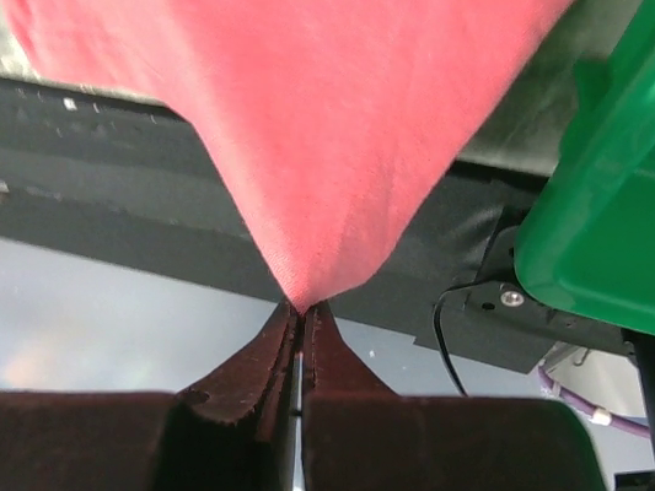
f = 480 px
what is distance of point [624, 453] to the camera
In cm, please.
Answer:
31.3 centimeters.
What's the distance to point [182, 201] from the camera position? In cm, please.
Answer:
24.5 centimeters.
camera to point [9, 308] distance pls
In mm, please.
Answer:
391 millimeters.
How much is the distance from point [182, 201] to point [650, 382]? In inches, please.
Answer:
8.7 inches.
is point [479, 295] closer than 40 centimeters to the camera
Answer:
Yes.
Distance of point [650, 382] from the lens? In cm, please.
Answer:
18.8 centimeters.
